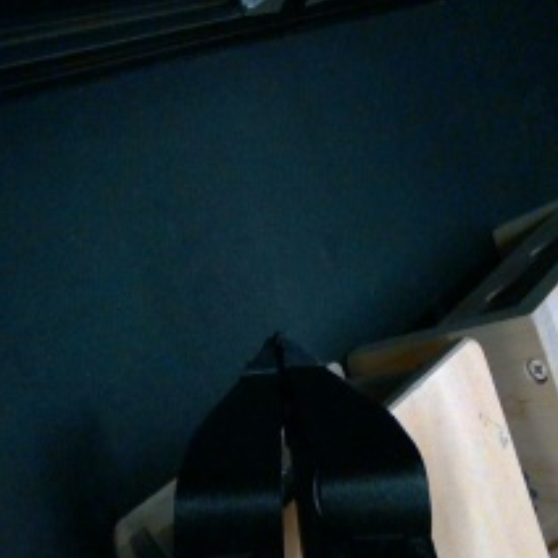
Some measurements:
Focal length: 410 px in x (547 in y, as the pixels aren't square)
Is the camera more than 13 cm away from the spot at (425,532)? nope
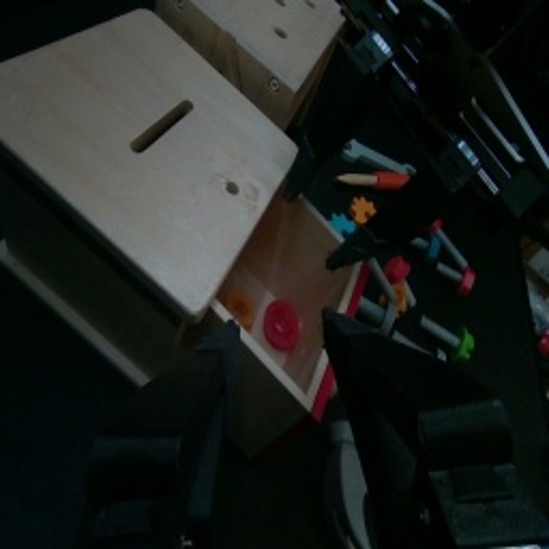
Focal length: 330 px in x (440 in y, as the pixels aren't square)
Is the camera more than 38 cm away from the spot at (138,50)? nope
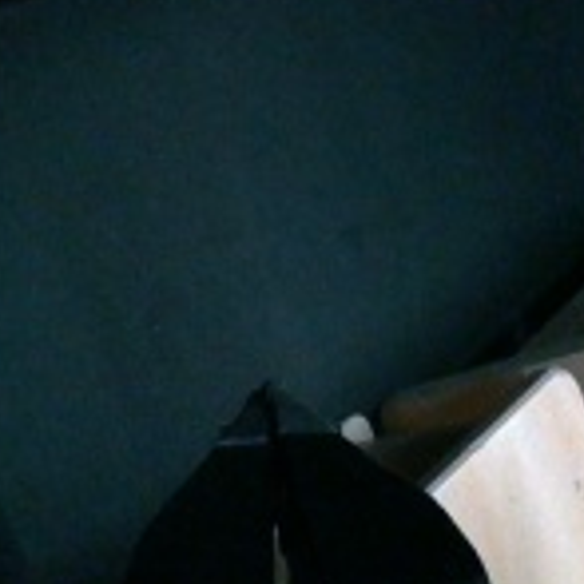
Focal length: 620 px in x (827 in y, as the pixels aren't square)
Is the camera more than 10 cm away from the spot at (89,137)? yep
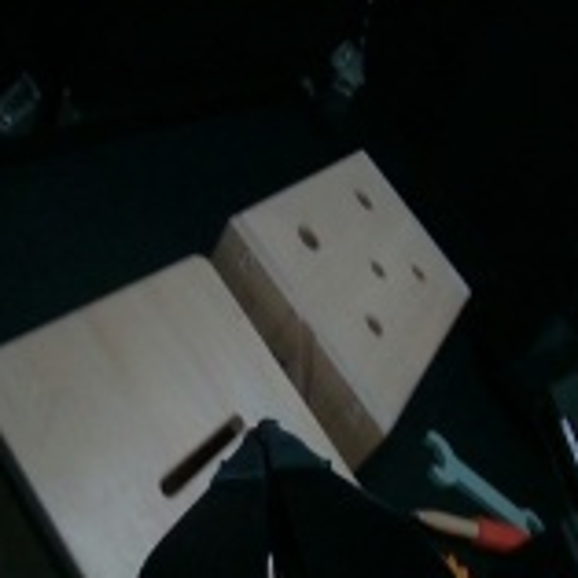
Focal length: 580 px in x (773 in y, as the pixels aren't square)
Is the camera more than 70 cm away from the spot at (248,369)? nope
